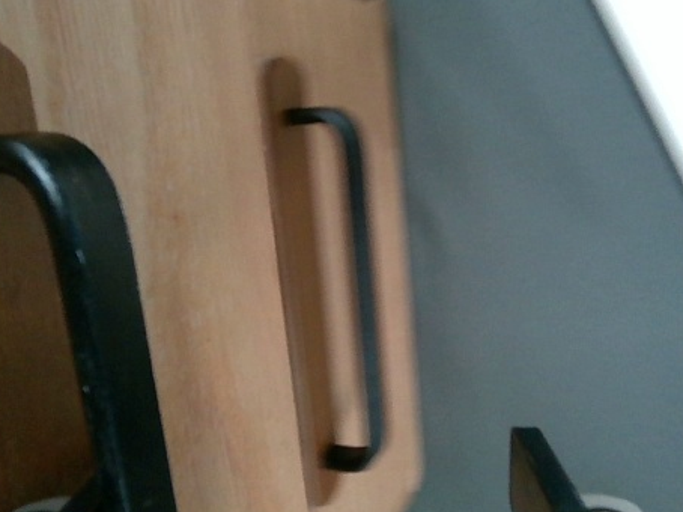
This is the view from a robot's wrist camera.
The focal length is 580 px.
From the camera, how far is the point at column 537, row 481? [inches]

4.4 inches

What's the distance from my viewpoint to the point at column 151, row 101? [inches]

6.7 inches

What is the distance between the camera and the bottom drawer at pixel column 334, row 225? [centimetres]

29.4 centimetres

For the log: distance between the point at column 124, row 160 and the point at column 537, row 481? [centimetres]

13.0 centimetres

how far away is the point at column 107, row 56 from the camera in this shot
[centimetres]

15.6 centimetres

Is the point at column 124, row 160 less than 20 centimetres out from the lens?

Yes

